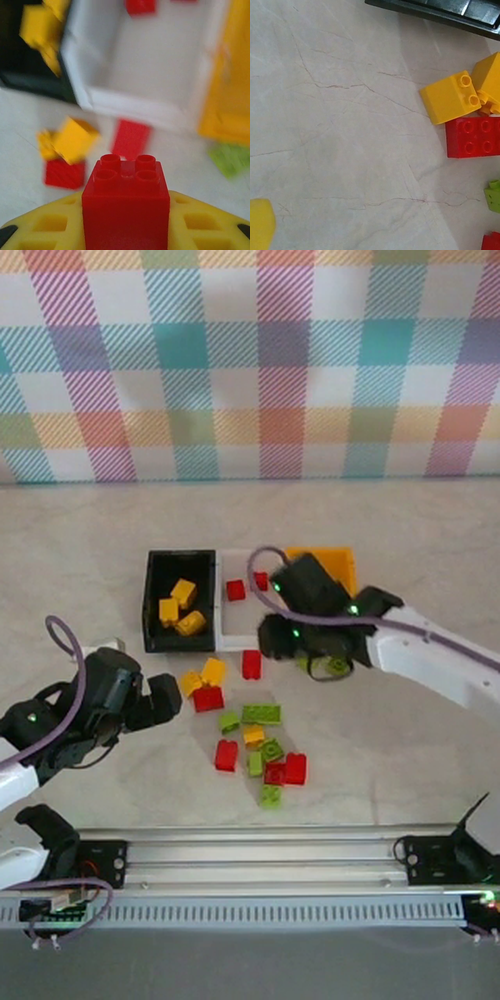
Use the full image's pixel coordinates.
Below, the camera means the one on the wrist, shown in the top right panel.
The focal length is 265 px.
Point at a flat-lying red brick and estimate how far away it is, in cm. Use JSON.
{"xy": [477, 136], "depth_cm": 20.9}
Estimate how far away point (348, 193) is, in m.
0.192
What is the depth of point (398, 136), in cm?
21.0
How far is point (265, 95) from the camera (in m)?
0.184
